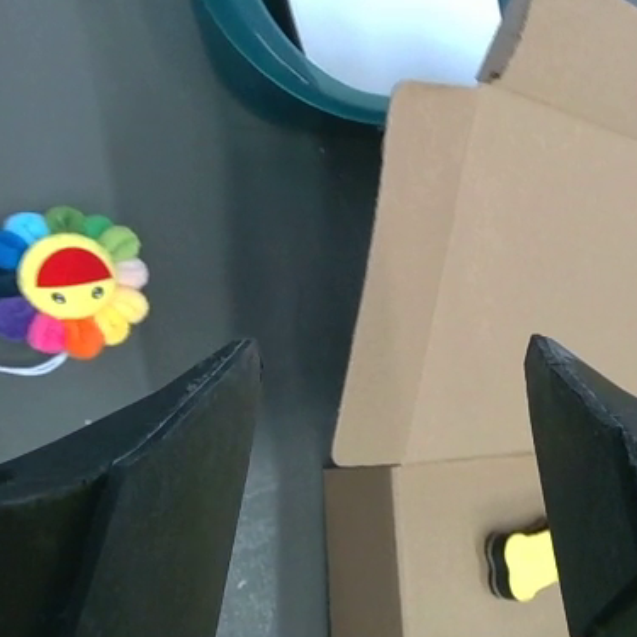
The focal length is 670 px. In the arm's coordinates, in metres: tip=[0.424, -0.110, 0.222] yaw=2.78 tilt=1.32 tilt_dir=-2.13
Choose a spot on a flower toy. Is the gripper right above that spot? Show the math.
Flower toy: at (62, 276)
Where the gripper would land: (127, 442)
Error right in the picture ≈ -0.043 m
Error up in the picture ≈ 0.064 m
Picture right, in the arm's axes = (cos(yaw), sin(yaw)) = (cos(2.78), sin(2.78)) = (-0.935, 0.354)
Picture up, in the arm's axes = (-sin(yaw), cos(yaw)) = (-0.354, -0.935)
Move = error right × picture right + error up × picture up = -0.043 × (-0.935, 0.354) + 0.064 × (-0.354, -0.935) = (0.018, -0.075) m
Target = tip + move = (0.424, -0.110) + (0.018, -0.075) = (0.442, -0.185) m
Distance to move = √(0.018² + (-0.075)²) = 0.077 m
Lined up (within 0.02 m)? 0.077 ≥ 0.02, so no
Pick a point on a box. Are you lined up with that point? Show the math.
Box: at (559, 201)
Where the gripper would land: (127, 442)
Error right in the picture ≈ 0.152 m
Error up in the picture ≈ 0.114 m
Picture right, in the arm's axes = (cos(yaw), sin(yaw)) = (cos(2.78), sin(2.78)) = (-0.935, 0.354)
Picture up, in the arm's axes = (-sin(yaw), cos(yaw)) = (-0.354, -0.935)
Move = error right × picture right + error up × picture up = 0.152 × (-0.935, 0.354) + 0.114 × (-0.354, -0.935) = (-0.182, -0.053) m
Target = tip + move = (0.424, -0.110) + (-0.182, -0.053) = (0.242, -0.163) m
Distance to move = √((-0.182)² + (-0.053)²) = 0.190 m
Lined up (within 0.02 m)? 0.190 ≥ 0.02, so no
